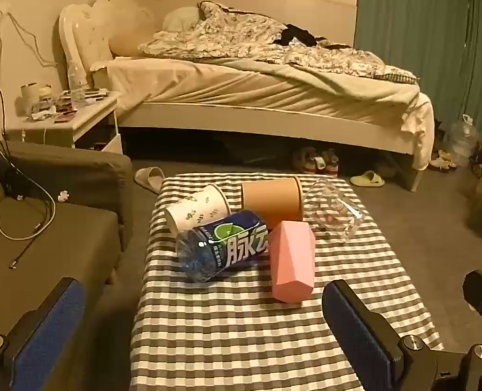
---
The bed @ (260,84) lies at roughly 137 cm from the camera.
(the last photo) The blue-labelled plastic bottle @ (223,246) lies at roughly 35 cm from the camera.
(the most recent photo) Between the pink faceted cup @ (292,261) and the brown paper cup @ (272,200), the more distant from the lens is the brown paper cup.
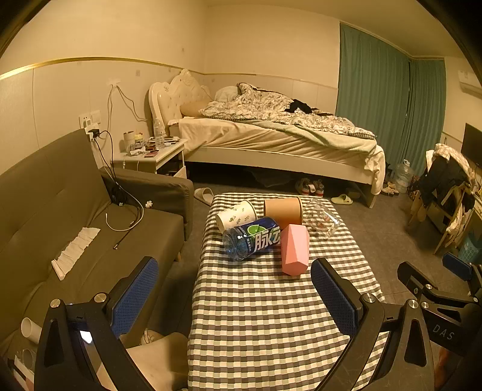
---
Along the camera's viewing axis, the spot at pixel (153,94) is 120 cm out.
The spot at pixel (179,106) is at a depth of 158 cm.
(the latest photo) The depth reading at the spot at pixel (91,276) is 49 cm.
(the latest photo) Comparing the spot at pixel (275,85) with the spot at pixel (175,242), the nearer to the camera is the spot at pixel (175,242).
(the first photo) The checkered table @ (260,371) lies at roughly 27 cm from the camera.
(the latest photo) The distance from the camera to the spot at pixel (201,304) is 29 cm.
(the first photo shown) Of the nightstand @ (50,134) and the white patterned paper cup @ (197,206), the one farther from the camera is the nightstand.
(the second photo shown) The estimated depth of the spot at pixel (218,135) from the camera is 142 cm.
